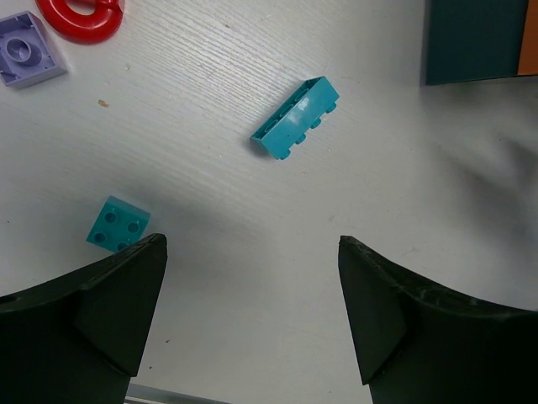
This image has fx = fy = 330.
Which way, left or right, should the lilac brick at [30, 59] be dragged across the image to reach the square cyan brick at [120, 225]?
Right.
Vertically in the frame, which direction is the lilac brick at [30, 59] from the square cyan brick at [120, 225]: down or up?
Up.
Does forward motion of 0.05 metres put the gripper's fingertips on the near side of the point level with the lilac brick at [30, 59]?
Yes.
